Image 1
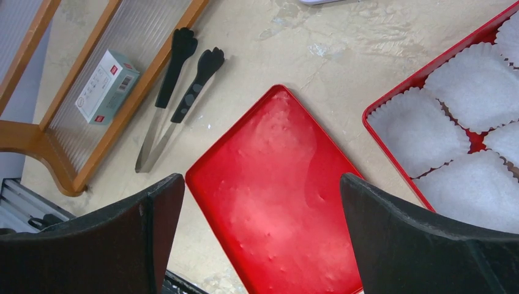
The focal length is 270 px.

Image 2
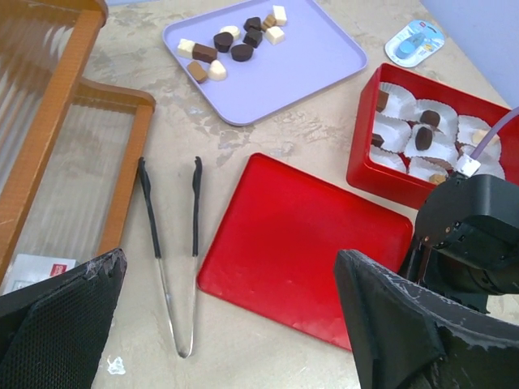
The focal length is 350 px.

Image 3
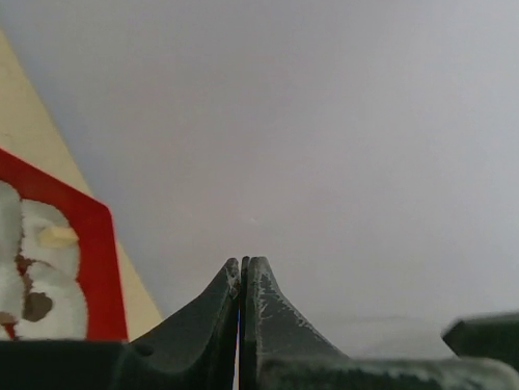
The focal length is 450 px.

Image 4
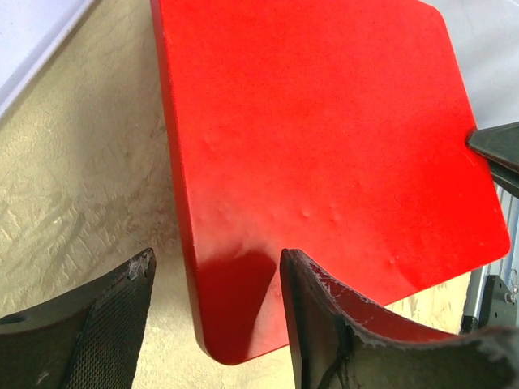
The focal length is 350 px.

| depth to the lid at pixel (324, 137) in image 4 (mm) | 180 |
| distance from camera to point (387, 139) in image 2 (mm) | 532 |
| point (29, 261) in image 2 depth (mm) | 327 |
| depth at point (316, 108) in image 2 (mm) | 556 |
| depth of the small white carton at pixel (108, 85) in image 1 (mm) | 410 |
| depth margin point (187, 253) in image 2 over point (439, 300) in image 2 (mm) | 323 |
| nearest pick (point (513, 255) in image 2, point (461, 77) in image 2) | point (513, 255) in image 2 |
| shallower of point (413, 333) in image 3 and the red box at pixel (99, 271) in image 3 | red box at pixel (99, 271) in image 3 |
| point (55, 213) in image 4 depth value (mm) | 161 |
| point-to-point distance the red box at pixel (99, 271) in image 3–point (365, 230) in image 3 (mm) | 349 |
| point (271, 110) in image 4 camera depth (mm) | 166 |
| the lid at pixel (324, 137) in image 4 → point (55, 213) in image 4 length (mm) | 138 |
